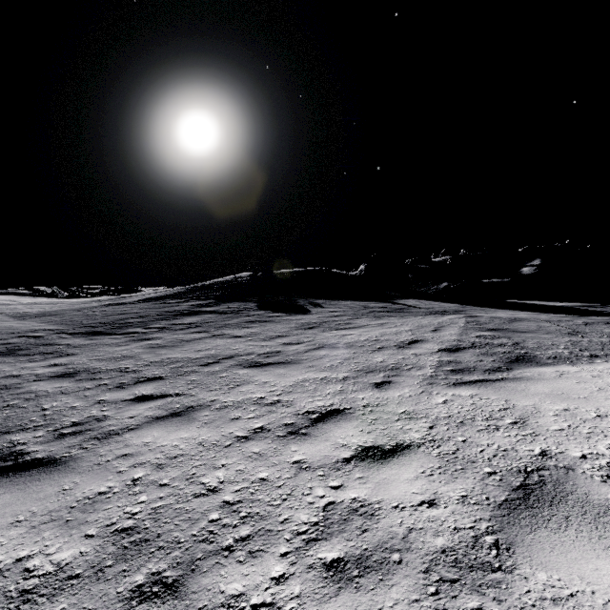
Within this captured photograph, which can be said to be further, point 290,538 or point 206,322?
point 206,322

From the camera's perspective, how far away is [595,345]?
6.15 m

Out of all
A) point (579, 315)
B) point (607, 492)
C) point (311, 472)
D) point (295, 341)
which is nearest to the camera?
point (607, 492)

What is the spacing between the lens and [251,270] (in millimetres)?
26391

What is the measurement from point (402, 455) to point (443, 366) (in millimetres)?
3007

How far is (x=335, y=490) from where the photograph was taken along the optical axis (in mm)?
2418

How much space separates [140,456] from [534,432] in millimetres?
3952

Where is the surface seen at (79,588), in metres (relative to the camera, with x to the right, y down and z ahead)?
(-1.33, 1.67, 1.80)

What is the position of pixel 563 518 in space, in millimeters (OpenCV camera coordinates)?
(1554, 1285, 1831)

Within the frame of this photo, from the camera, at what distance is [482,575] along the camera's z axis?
1.56 m

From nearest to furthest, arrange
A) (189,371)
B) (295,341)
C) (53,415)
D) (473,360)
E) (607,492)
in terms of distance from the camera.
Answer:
(607,492) < (53,415) < (473,360) < (189,371) < (295,341)

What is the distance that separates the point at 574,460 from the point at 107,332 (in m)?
13.2

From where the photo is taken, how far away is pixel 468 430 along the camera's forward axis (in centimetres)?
304

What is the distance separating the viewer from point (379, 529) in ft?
6.43

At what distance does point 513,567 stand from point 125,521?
2.56m

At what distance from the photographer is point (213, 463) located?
9.82 ft

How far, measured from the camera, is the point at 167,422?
413 centimetres

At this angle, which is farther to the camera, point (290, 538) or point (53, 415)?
point (53, 415)

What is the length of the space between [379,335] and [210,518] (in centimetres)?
666

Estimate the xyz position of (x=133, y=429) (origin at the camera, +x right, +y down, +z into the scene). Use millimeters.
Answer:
(-2257, 1641, 4023)

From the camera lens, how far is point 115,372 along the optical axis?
6.73 m

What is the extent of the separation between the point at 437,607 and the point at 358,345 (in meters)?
6.13

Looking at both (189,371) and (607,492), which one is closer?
(607,492)
